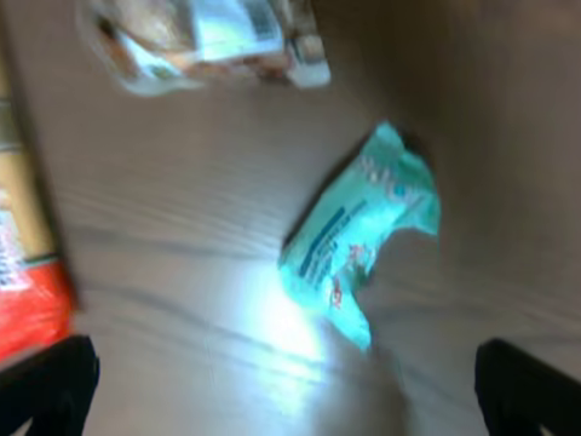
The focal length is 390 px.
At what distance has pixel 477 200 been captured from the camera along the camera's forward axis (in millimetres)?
258

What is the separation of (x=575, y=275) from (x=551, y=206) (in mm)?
52

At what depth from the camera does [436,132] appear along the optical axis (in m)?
0.251

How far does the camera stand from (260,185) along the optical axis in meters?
0.263

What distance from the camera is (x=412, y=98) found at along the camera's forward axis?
0.248m

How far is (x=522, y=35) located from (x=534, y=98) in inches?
1.51

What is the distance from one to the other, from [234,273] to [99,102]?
14.5cm

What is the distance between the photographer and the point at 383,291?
0.897 feet

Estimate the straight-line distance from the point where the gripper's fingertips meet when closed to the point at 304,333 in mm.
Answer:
194

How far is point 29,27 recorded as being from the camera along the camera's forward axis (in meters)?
0.249

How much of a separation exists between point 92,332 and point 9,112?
6.42 inches

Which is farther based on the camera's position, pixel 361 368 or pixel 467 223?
pixel 361 368

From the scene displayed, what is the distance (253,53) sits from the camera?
227mm

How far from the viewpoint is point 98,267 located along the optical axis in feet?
0.919

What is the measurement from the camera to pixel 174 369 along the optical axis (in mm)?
294

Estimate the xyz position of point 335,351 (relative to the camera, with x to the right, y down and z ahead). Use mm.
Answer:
(33, 97, 284)

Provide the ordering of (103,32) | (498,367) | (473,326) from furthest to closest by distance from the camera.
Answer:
(473,326) > (103,32) > (498,367)

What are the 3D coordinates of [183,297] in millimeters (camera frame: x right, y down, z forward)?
(-77, 57, 282)

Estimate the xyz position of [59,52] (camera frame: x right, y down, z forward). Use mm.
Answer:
(-150, -107, 251)

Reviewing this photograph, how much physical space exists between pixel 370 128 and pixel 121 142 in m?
0.165

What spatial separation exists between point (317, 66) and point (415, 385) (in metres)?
0.233

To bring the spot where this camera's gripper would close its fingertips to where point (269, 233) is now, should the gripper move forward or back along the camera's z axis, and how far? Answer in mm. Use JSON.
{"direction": "forward", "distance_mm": 174}

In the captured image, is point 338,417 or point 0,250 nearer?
point 0,250

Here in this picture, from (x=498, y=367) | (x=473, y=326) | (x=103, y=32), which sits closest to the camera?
(x=498, y=367)

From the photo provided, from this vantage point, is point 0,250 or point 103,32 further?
point 0,250

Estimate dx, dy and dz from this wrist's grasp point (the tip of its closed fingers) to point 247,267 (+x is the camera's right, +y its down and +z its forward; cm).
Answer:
(-2.8, 0.0, 18.0)

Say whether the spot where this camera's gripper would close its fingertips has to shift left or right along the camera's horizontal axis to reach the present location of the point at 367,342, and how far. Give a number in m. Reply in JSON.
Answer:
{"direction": "right", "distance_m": 0.047}
